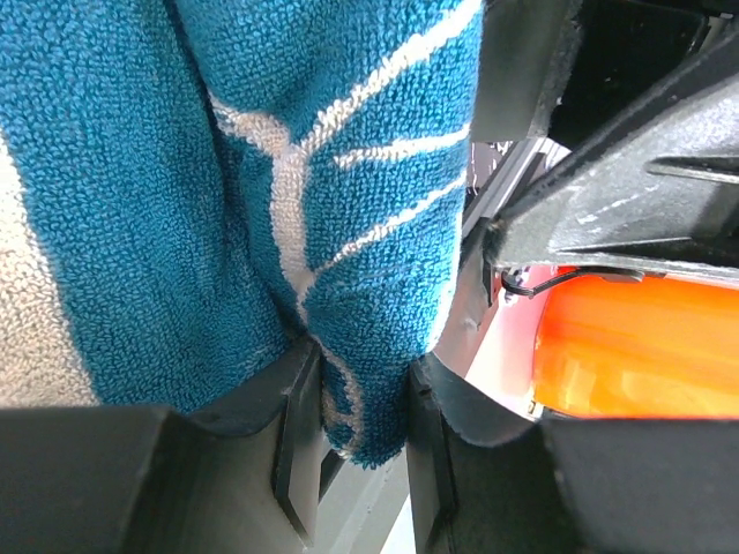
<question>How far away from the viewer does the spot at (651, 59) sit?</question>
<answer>5.5 inches</answer>
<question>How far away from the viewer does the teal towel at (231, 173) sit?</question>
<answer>4.7 inches</answer>
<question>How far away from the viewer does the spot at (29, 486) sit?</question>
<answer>1.2 inches</answer>
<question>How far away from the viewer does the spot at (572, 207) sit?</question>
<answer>3.7 inches</answer>
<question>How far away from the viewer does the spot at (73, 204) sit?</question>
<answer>3.5 inches</answer>
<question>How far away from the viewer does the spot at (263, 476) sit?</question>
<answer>2.0 inches</answer>
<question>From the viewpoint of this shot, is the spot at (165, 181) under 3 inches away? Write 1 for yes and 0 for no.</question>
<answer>0</answer>
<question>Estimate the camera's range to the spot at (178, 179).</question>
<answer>4.3 inches</answer>
